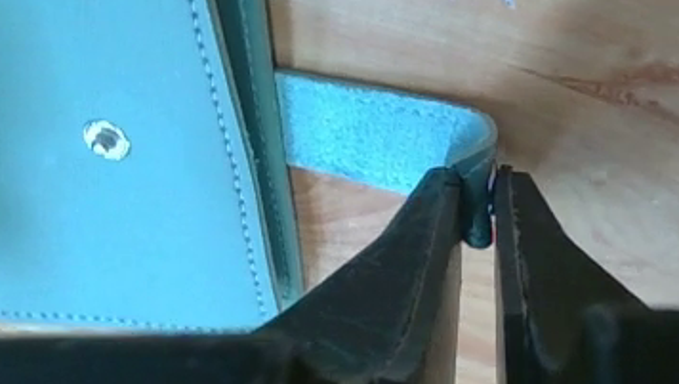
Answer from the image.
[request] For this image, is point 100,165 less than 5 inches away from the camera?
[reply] no
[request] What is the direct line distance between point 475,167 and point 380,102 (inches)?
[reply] 0.9
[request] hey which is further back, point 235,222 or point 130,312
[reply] point 130,312
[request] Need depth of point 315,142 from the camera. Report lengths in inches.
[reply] 6.4
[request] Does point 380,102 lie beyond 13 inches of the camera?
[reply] no
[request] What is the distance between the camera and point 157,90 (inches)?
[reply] 5.9
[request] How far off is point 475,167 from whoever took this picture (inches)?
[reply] 5.6
